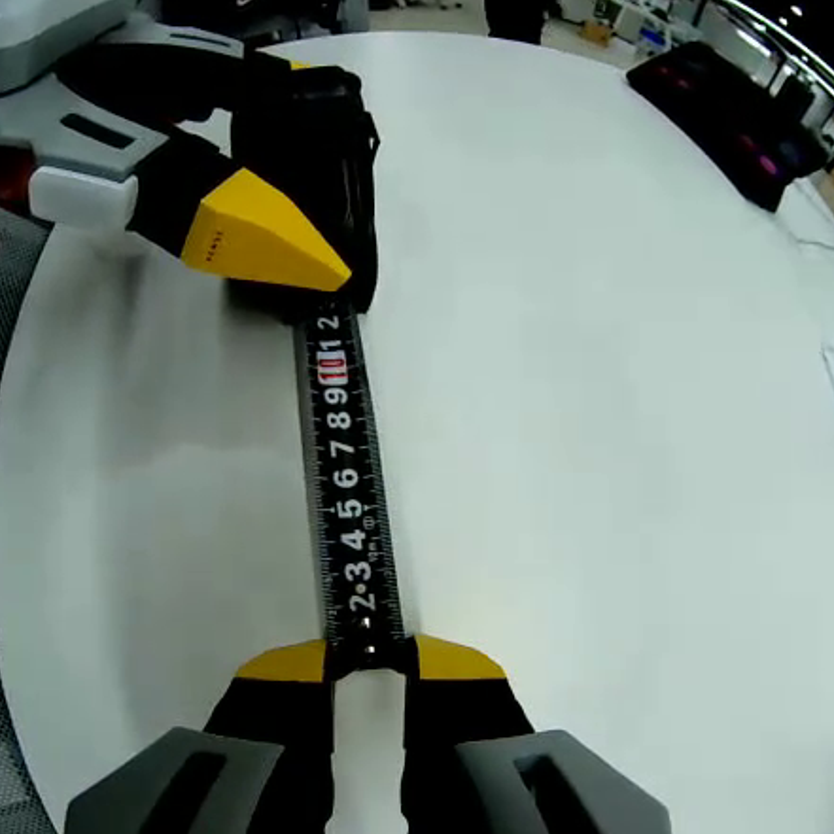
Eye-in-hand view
Question: How wide is the tape measure at 348,505, so I know how far to open the claw? Roughly is fine.
Answer: About 2cm

Question: Looking at this photo, what's the depth of the tape measure at 348,505? Roughly is fine.
Answer: About 12cm

